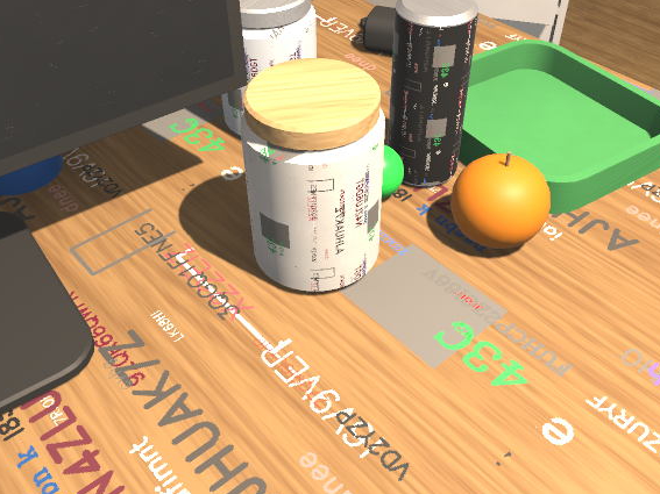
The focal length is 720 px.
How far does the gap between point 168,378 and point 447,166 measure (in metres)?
0.249

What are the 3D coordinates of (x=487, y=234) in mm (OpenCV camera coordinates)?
(99, -8, 458)

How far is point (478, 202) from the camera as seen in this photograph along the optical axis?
0.452m

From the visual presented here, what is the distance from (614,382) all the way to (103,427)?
283mm

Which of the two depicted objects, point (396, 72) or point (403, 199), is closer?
point (396, 72)

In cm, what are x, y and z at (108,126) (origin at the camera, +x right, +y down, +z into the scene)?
(-13.1, -7.2, 42.5)

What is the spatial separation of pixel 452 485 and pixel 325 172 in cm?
17.4

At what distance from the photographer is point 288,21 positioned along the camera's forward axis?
511 mm

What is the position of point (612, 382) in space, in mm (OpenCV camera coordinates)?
(159, 76, 408)

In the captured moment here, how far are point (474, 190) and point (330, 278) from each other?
10.7 centimetres

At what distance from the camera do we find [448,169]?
1.729 ft

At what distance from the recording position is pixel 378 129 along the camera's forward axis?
40.3 cm

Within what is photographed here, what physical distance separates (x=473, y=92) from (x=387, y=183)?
174 mm

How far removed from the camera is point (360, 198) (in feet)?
1.354

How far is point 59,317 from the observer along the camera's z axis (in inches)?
17.05

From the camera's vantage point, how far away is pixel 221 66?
44.9 cm

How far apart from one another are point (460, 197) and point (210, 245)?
17.1 cm

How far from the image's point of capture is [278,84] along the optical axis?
0.405 meters

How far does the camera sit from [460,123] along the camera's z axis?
50.6 centimetres
